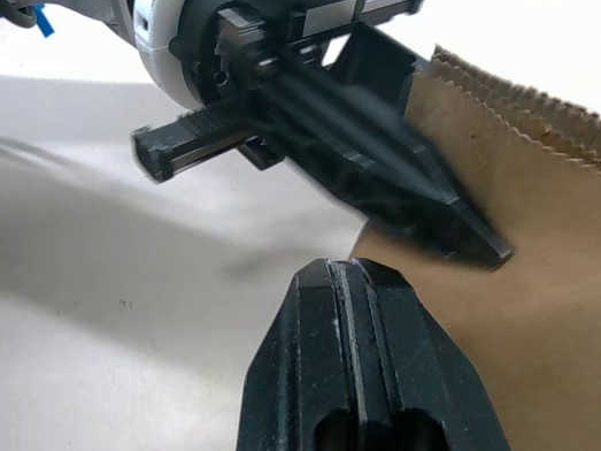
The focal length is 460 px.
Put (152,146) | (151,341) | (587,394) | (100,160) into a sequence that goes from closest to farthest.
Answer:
(587,394), (152,146), (151,341), (100,160)

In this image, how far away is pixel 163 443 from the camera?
0.158 metres

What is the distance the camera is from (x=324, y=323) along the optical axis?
2.69 inches

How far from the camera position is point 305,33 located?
0.416 feet

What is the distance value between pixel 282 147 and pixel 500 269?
0.205ft

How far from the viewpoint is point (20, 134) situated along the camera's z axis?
0.856 feet

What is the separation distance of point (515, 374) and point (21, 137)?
27.8 cm

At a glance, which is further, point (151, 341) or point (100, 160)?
point (100, 160)

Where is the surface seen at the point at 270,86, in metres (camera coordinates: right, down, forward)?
(-0.008, -0.037, 0.121)

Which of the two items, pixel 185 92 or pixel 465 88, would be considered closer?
pixel 465 88

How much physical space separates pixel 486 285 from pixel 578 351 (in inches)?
0.80

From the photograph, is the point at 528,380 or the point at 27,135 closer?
the point at 528,380

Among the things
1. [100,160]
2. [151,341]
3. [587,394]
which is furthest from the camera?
[100,160]

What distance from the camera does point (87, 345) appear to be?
0.180 m

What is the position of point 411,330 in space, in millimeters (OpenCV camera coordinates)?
(17, 16, 68)

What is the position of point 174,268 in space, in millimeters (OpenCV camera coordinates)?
(-58, 20, 205)

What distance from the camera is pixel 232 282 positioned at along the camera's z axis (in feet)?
0.662

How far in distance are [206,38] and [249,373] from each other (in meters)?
0.100

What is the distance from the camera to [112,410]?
165 mm

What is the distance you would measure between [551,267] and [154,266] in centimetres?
16.5

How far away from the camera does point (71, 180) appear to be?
240mm

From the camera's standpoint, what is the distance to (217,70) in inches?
5.37

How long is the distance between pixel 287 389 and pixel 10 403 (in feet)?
0.508
